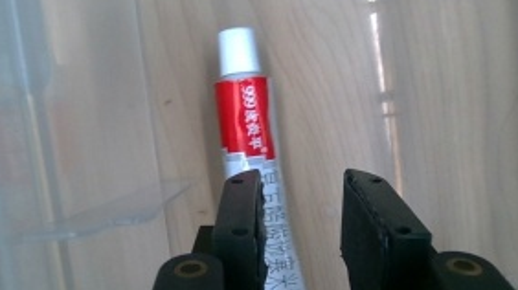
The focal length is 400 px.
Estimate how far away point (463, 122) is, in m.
0.166
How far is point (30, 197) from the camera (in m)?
0.157
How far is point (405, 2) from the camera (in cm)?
16.0
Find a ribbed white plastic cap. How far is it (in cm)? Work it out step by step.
Position in the image: (239, 57)
Edges: (235, 28), (240, 71)
Size in pixels = √((240 - 235)² + (71 - 28)²) = 43 px
True size ≈ 1.5 cm
Distance = focal length · true size / size in pixels = 400 · 1.5 / 43 = 14.0 cm
